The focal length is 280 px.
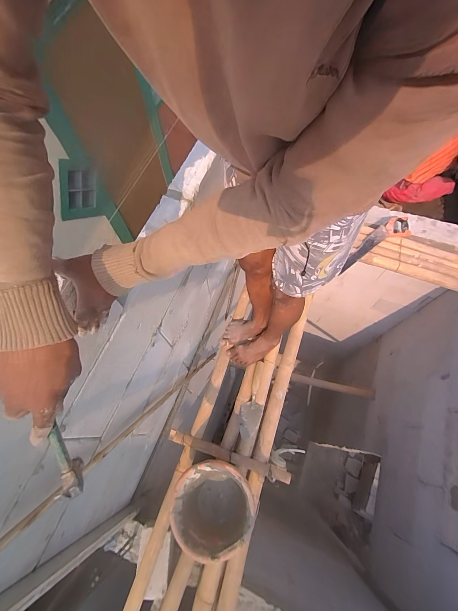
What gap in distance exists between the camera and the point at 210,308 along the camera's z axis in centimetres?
132.8

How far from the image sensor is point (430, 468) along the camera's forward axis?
145.3cm

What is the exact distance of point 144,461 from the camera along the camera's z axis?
1.066 metres

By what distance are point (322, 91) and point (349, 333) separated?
2.672 metres

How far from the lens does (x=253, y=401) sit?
1.090 metres

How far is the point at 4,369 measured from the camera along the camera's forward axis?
290 millimetres

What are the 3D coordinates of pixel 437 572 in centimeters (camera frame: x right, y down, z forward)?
(88.4, 113.2, 118.9)

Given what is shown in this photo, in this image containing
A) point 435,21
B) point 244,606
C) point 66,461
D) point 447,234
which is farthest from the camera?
point 447,234

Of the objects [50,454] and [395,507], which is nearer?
[50,454]

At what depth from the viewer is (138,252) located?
0.379 m

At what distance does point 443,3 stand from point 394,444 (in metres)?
2.231

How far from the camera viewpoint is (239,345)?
1.184m

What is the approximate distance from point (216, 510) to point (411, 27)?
3.789 ft

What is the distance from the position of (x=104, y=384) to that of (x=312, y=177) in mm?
585

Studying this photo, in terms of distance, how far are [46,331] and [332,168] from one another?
0.313 m

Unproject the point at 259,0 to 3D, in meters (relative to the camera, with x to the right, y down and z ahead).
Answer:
(0.017, -0.171, 0.157)

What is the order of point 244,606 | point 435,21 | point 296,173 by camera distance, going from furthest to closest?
point 244,606 → point 296,173 → point 435,21

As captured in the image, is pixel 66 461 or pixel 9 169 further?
pixel 66 461

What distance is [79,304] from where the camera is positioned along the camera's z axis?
415 millimetres

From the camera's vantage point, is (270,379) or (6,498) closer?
(6,498)

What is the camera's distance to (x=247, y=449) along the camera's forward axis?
1.040 metres

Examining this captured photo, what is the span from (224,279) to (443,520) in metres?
1.478

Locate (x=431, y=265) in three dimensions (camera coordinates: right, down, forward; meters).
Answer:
(0.997, -0.195, 1.377)
